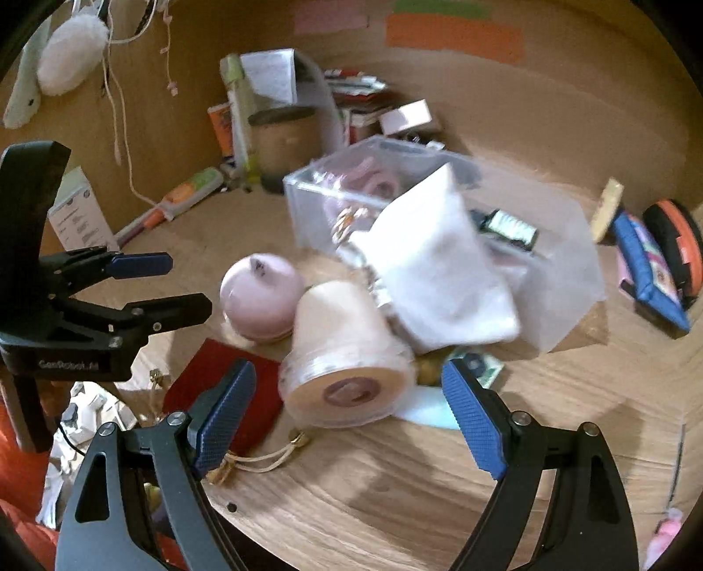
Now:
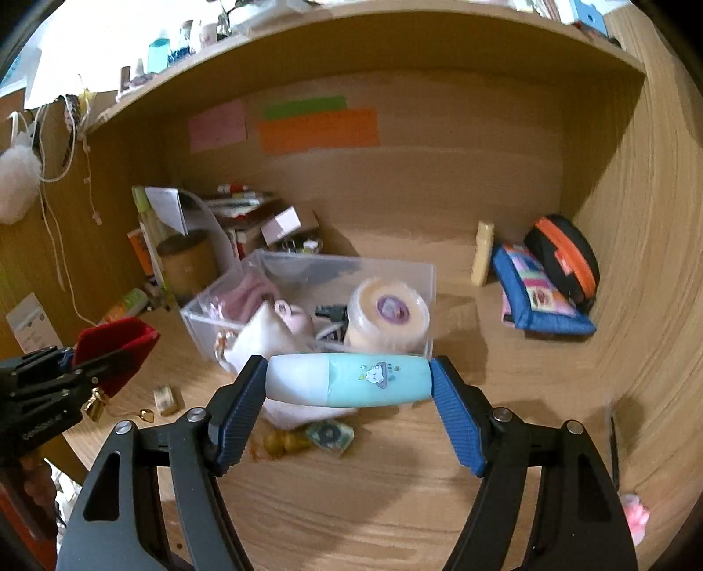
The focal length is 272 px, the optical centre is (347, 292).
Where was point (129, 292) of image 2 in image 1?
[201, 171]
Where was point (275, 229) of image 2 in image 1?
[397, 119]
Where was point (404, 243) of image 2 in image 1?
[530, 174]
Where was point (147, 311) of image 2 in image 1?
[221, 192]
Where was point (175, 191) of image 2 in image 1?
[288, 52]
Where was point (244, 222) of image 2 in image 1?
[364, 104]
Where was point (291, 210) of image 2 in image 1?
[420, 102]
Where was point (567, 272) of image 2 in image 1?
[684, 261]
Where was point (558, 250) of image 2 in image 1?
[680, 236]
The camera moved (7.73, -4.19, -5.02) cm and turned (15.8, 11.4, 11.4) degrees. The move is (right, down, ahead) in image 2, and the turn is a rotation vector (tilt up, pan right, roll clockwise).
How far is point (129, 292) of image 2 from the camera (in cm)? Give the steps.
In image 1: (201, 171)
Lens distortion: too large to triangulate
Estimated depth: about 40.0 cm
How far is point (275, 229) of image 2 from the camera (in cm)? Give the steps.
In image 1: (397, 119)
Lens distortion: too large to triangulate
Estimated depth: about 41.9 cm
